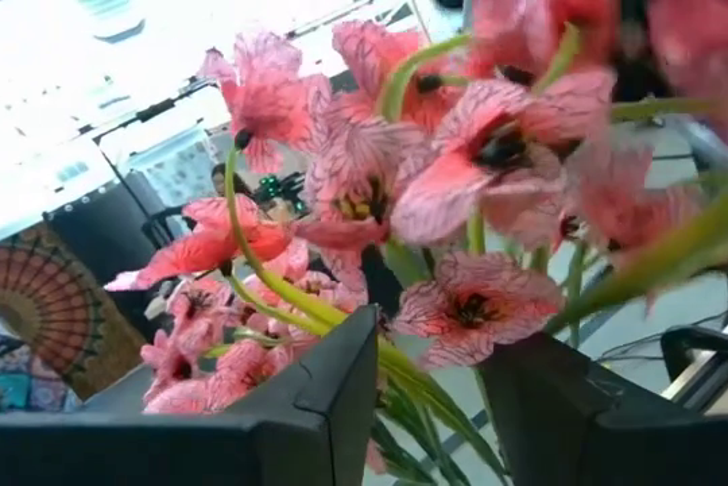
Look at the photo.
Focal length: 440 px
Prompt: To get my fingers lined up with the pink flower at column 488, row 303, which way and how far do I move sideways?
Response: Right 0.011 m

